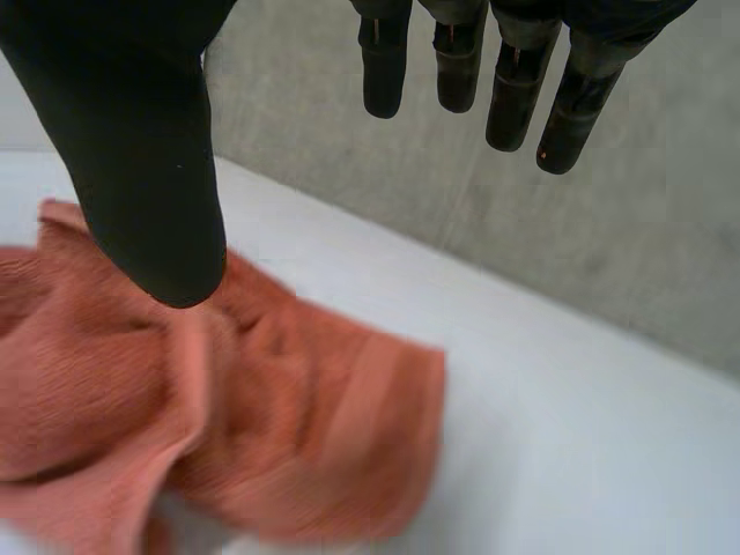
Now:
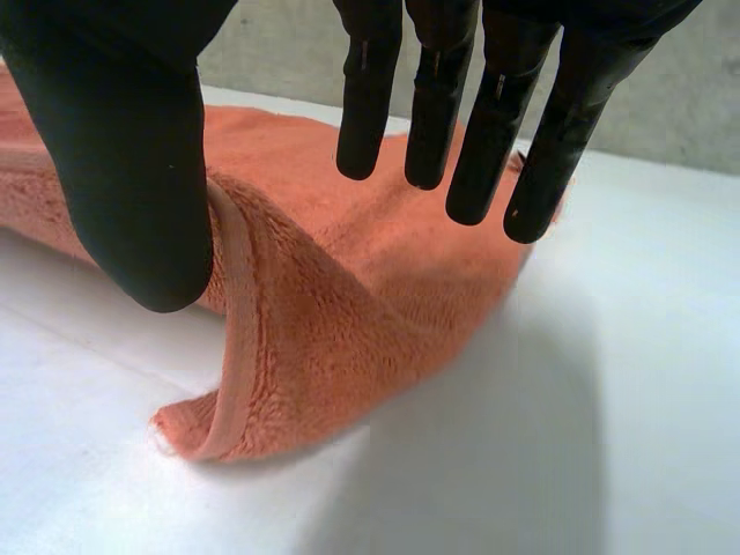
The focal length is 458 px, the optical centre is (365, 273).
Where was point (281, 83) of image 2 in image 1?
[368, 208]
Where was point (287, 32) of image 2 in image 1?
[384, 170]
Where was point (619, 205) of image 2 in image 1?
[668, 432]
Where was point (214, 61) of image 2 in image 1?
[311, 174]
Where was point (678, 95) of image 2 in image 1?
[730, 316]
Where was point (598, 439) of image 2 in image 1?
out of view
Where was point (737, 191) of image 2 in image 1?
out of view
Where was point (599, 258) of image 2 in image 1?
[653, 515]
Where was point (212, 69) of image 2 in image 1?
[307, 180]
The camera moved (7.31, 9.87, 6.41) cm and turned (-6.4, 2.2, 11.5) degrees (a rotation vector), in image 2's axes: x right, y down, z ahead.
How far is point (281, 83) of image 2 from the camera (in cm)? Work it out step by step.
In image 1: (368, 208)
Lens distortion: small
Corrected for the turn = (368, 208) rotated by (6.4, -2.2, -11.5) degrees = (332, 158)
Shift in y = 158 - 83 = 75 px
Pixels from centre = 158 - 273 = -115 px
Depth = (focal length × move down - pixels from centre × move ahead) / shift = (458 × 9.87 - (-115) × 6.41) / 75 = (4520.46 - (-737.15)) / 75 = 5257.61 / 75 = 70.1 cm
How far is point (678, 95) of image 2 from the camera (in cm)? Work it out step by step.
In image 1: (730, 316)
Lens distortion: small
Corrected for the turn = (730, 316) rotated by (6.4, -2.2, -11.5) degrees = (700, 195)
Shift in y = 195 - 95 = 100 px
Pixels from centre = 195 - 273 = -78 px
Depth = (focal length × move down - pixels from centre × move ahead) / shift = (458 × 9.87 - (-78) × 6.41) / 100 = (4520.46 - (-499.98)) / 100 = 5020.44 / 100 = 50.2 cm
